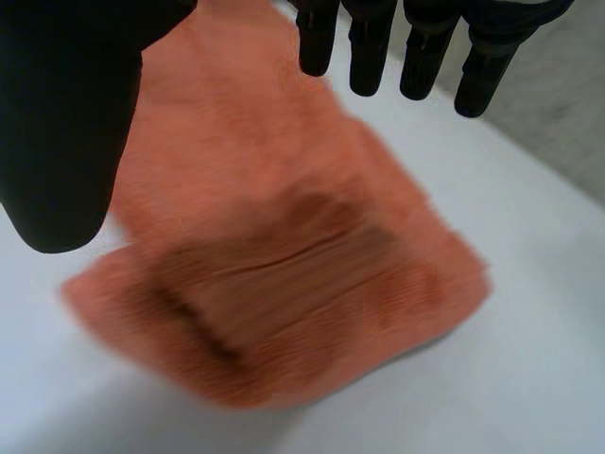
The surface at 573,132 lies at roughly 57.1 cm from the camera.
The camera's distance to the surface at 423,428 comes out to 22.9 cm.
The surface at 492,171 sits deeper in the scene than the surface at 487,284, by 17.5 cm.
The camera's distance to the surface at 157,427 comes out to 19.0 cm.
Comparing the surface at 439,225 with the surface at 111,358, the nearer to the camera is the surface at 111,358.
